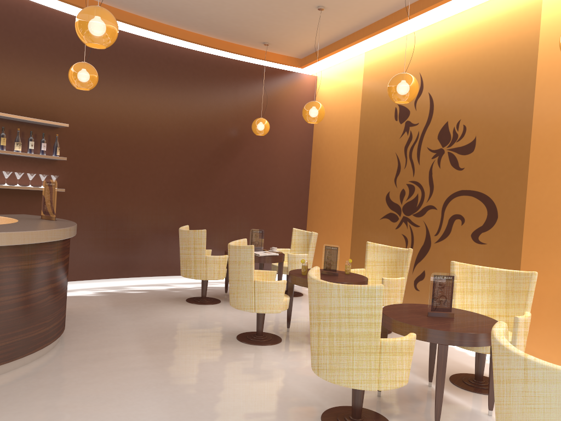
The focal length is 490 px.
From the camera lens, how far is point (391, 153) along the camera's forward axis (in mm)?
6923

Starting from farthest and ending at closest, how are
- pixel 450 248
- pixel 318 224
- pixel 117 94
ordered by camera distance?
pixel 318 224
pixel 117 94
pixel 450 248

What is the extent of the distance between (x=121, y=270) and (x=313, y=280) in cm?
503

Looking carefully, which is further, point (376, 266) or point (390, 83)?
point (376, 266)

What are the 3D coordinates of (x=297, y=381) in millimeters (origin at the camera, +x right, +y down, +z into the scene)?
(141, 1401, 3977)

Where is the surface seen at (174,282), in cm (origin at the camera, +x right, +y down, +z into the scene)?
(-173, 117, 791)

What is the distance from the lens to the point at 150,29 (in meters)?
7.22

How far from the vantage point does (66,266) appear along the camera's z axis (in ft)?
14.7

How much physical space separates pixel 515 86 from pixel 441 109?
3.48 ft

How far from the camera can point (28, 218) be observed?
500 centimetres

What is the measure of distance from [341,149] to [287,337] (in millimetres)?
3900

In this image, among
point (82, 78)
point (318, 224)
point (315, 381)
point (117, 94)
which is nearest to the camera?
point (315, 381)

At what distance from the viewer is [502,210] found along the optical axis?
516 cm

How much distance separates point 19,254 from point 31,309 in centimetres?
49

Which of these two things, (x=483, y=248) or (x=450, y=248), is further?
(x=450, y=248)

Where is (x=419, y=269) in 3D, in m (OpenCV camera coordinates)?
(1.79, 0.77, 6.27)

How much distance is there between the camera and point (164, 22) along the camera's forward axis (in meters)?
7.29

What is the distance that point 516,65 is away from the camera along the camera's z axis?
510cm

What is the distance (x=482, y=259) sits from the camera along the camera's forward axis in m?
5.37

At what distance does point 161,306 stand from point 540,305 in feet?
14.2

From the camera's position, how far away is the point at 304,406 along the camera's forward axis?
3511 mm

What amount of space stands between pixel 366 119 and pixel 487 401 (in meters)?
4.71

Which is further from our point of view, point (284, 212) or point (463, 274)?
point (284, 212)
